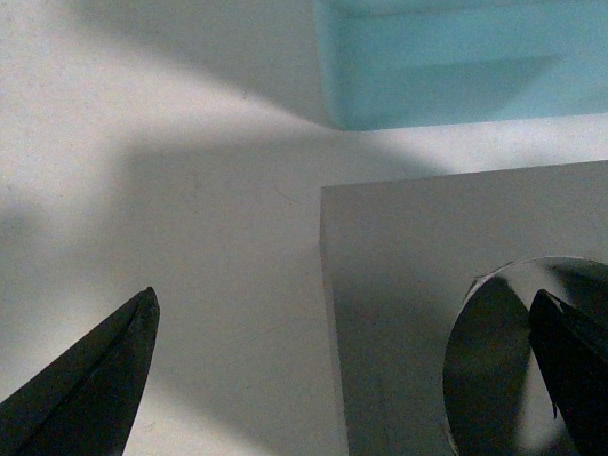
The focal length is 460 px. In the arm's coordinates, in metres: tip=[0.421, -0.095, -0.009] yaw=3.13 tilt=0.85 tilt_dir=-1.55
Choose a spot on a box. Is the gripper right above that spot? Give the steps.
Box: at (452, 21)
Going straight down, the gripper lands at: (333, 295)
Error right in the image ≈ 0.025 m
Error up in the image ≈ 0.058 m
Image right, in the arm's axes = (cos(yaw), sin(yaw)) = (cos(3.13), sin(3.13)) = (-1.000, 0.012)
Image up, in the arm's axes = (-sin(yaw), cos(yaw)) = (-0.012, -1.000)
Move = error right · image right + error up · image up = 0.025 · (-1.000, 0.012) + 0.058 · (-0.012, -1.000) = (-0.026, -0.058) m
Goal = tip + move = (0.421, -0.095) + (-0.026, -0.058) = (0.395, -0.153) m
Length of the move = √((-0.026)² + (-0.058)²) = 0.064 m
Lined up (within 0.02 m)? 0.064 ≥ 0.02, so no
